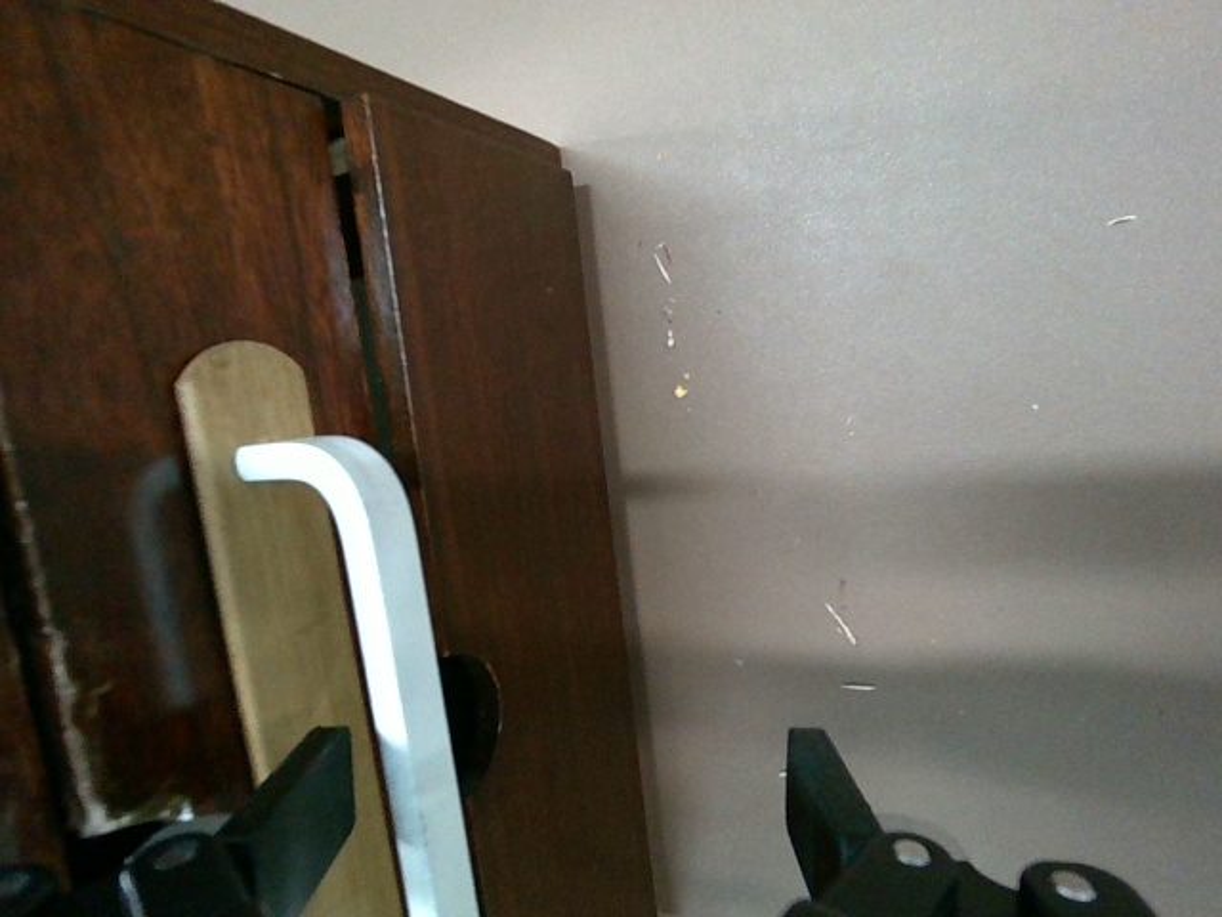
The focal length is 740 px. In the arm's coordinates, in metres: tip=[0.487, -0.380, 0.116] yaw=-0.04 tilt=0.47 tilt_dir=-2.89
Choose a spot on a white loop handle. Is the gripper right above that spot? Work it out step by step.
White loop handle: at (392, 648)
Where the gripper would land: (735, 567)
Offset right in the image ~ -0.020 m
Offset up in the image ~ 0.033 m, after correcting for the viewing angle (in raw pixels, the point is below the landing spot)
Image right, in the arm's axes = (cos(yaw), sin(yaw)) = (cos(-0.04), sin(-0.04)) = (0.999, -0.040)
Image up, in the arm's axes = (-sin(yaw), cos(yaw)) = (0.040, 0.999)
Move = offset right * image right + offset up * image up = -0.020 * (0.999, -0.040) + 0.033 * (0.040, 0.999) = (-0.019, 0.034) m
Target = tip + move = (0.487, -0.380) + (-0.019, 0.034) = (0.468, -0.346) m
Length of the move = sqrt((-0.019)**2 + 0.034**2) = 0.039 m
Lined up (within 0.02 m)? 0.039 >= 0.02, so no
